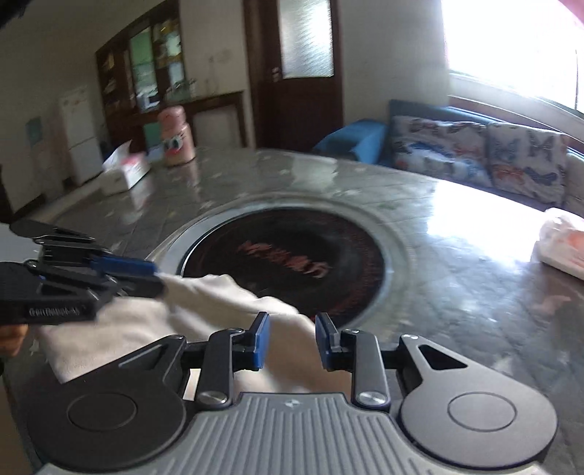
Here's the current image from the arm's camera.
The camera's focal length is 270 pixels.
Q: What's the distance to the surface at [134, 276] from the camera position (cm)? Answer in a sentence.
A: The estimated depth of the surface at [134, 276] from the camera is 18.0 centimeters.
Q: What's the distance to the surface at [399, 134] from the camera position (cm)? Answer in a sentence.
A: The estimated depth of the surface at [399, 134] from the camera is 148.8 centimeters.
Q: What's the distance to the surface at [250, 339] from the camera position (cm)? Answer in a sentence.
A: The estimated depth of the surface at [250, 339] from the camera is 9.6 centimeters.
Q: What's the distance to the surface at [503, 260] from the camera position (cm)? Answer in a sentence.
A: The estimated depth of the surface at [503, 260] from the camera is 26.2 centimeters.
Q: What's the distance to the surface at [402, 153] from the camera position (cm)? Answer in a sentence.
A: The estimated depth of the surface at [402, 153] from the camera is 139.4 centimeters.
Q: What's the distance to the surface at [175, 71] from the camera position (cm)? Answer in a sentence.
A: The estimated depth of the surface at [175, 71] from the camera is 246.9 centimeters.
